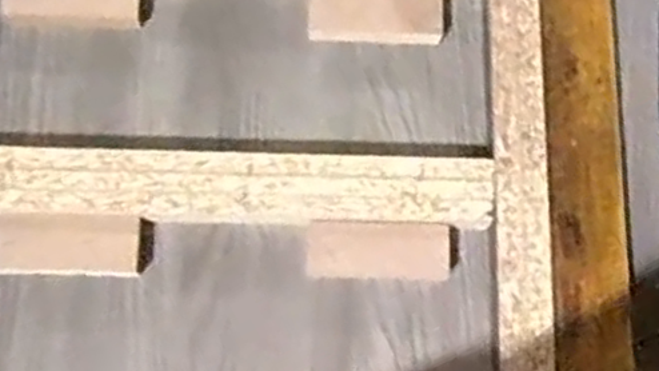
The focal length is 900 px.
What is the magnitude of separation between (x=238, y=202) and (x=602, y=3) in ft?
0.828

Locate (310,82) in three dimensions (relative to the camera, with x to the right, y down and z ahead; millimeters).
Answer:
(-12, -63, 548)

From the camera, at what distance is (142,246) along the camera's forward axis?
1.646 ft

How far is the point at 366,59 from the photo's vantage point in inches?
21.67

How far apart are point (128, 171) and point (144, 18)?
10.4cm

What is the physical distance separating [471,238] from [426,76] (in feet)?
0.346

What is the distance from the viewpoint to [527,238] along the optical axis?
504mm

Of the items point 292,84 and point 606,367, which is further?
point 292,84

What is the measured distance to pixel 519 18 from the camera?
0.541 m

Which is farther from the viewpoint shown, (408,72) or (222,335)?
(408,72)

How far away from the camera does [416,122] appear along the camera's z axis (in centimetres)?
54.5

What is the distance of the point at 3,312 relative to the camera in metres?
0.499

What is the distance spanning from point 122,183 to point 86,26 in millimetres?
108

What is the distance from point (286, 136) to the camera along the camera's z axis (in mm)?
541

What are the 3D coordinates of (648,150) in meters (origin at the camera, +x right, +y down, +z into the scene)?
(0.188, -0.021, 0.528)

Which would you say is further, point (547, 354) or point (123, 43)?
point (123, 43)

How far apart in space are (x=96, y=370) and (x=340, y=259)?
5.87 inches

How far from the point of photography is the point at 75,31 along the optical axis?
0.538m

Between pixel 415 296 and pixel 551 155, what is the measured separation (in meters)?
0.115

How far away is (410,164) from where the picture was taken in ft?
1.672

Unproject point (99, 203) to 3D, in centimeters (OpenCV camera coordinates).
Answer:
(-12.7, 1.0, 49.4)
